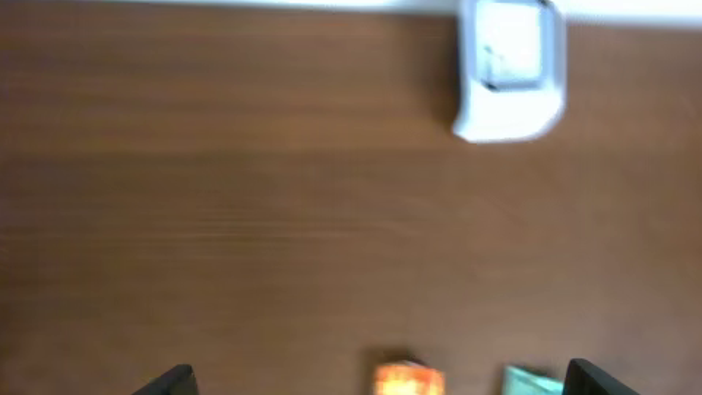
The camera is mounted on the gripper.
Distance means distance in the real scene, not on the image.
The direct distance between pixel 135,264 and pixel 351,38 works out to 12 inches.
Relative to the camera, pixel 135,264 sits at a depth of 17 inches.
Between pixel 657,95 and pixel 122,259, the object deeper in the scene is pixel 657,95.
